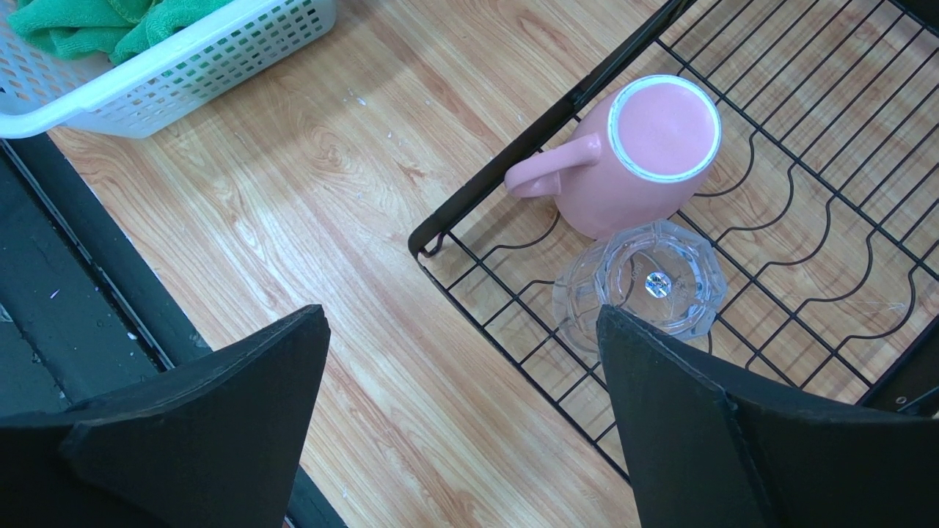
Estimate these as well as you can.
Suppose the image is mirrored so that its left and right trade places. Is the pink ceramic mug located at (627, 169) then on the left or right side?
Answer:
left
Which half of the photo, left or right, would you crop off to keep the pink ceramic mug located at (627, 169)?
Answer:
left
